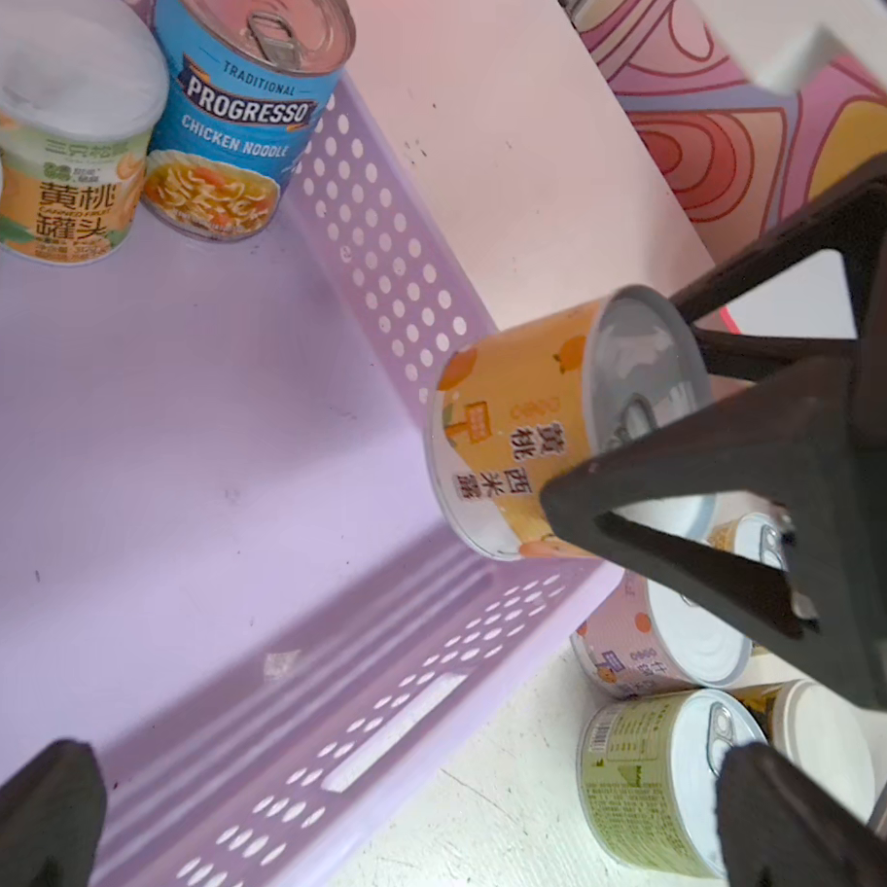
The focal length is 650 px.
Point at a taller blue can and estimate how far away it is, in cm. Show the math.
Pixel: (251, 20)
Edges: (170, 70), (334, 86)
Size in pixels = √((334 − 170)² + (86 − 70)²) = 165 px
Real size ≈ 6.8 cm
Depth = focal length × real size / size in pixels = 650 × 6.8 / 165 = 26.8 cm
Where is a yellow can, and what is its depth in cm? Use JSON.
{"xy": [594, 373], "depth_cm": 17.6}
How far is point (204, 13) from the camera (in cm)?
25.9
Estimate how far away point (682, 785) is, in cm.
29.0
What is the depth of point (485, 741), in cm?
31.6
